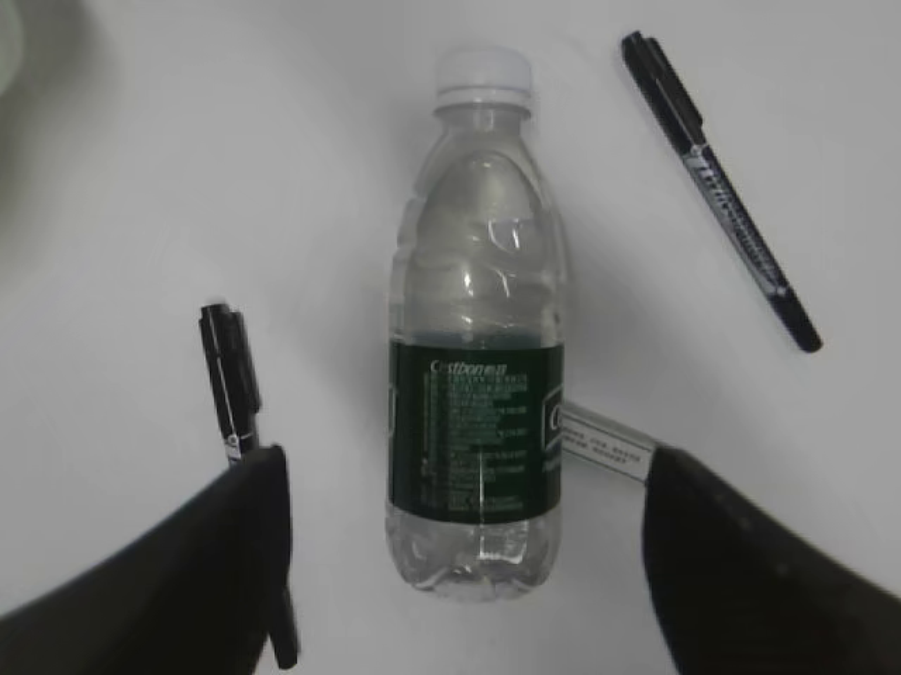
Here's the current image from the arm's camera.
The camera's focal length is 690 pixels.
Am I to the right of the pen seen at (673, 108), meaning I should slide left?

nope

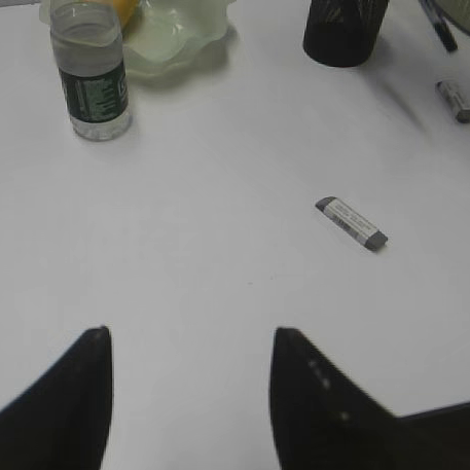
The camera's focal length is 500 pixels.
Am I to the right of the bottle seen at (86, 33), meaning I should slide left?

yep

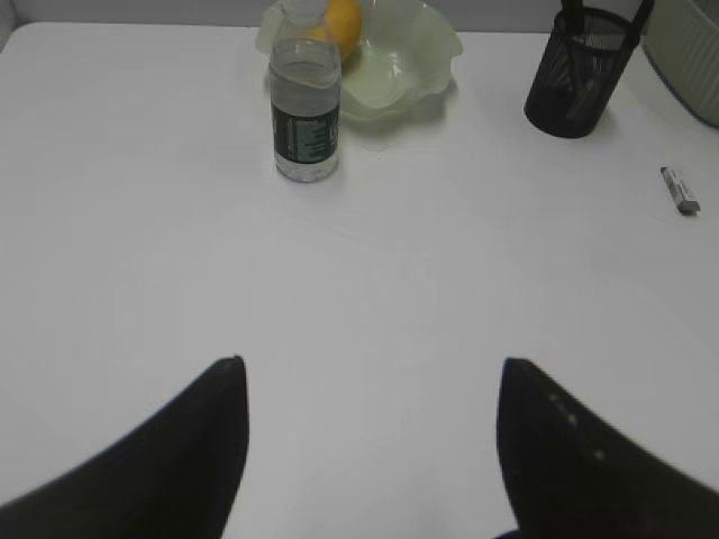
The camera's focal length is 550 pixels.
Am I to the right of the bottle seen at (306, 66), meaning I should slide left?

yep

